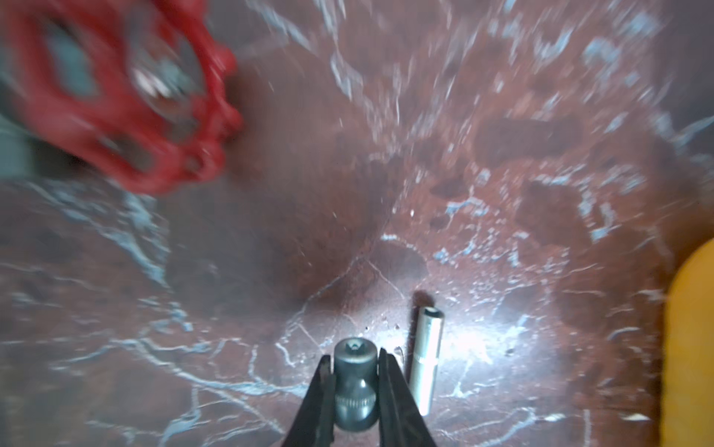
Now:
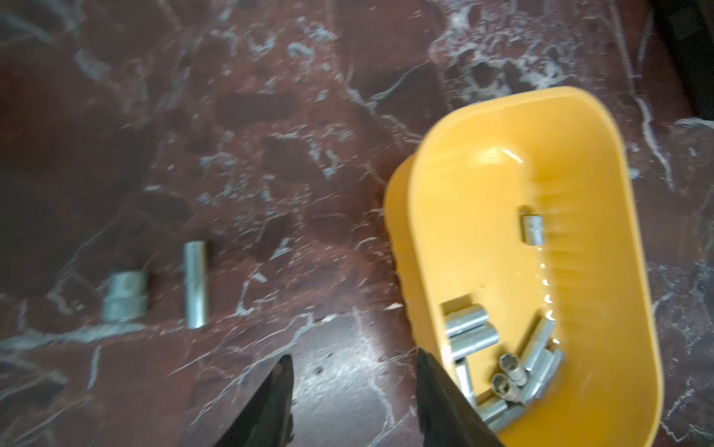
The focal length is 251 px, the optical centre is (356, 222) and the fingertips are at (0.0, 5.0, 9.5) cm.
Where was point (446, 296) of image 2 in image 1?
out of view
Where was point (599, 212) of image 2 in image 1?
out of view
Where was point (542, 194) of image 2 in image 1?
out of view
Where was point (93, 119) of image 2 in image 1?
[340, 147]
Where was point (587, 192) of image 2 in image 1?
out of view
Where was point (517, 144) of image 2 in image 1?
out of view
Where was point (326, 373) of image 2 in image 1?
out of view
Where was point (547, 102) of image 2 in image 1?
out of view
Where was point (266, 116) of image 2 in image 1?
[535, 152]
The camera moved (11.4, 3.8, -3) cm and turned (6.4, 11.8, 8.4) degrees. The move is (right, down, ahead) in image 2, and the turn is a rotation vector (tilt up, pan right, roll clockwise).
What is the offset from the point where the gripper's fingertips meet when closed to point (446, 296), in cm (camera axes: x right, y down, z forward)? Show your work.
In image 1: out of view, so can't triangulate
Depth ≈ 20.1 cm
Right of the camera ≈ 7.2 cm
Down from the camera ≈ 5.5 cm
Offset = (right, down, depth) - fingertips = (7.2, 5.5, 20.1) - (0.0, 5.0, 9.5) = (7.2, 0.5, 10.6) cm
Is that point where the fingertips would close? no
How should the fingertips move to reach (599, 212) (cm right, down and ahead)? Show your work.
In image 1: out of view, so can't triangulate
Depth ≈ 18.4 cm
Right of the camera = (x - centre x) * depth / focal length = (599 - 356) * 18.4 / 251 = 17.8 cm
Down from the camera = (y - centre y) * depth / focal length = (212 - 222) * 18.4 / 251 = -0.7 cm
Offset = (right, down, depth) - fingertips = (17.8, -0.7, 18.4) - (0.0, 5.0, 9.5) = (17.8, -5.7, 8.9) cm
Is that point where the fingertips would close? no
